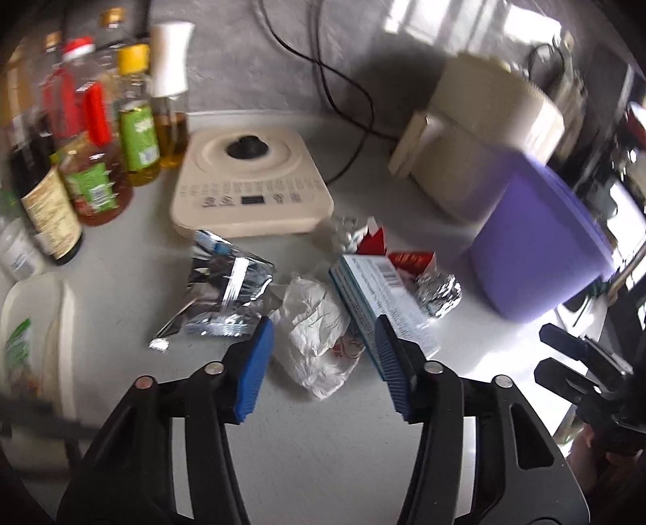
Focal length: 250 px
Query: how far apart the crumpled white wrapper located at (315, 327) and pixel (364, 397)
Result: Approx. 7.0 cm.
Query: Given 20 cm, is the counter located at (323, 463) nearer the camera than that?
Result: Yes.
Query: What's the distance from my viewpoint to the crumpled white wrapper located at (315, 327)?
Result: Approx. 17.4 cm.
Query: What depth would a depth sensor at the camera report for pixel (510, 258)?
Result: Approx. 22.2 cm.
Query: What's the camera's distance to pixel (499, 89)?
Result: Approx. 19.8 cm.
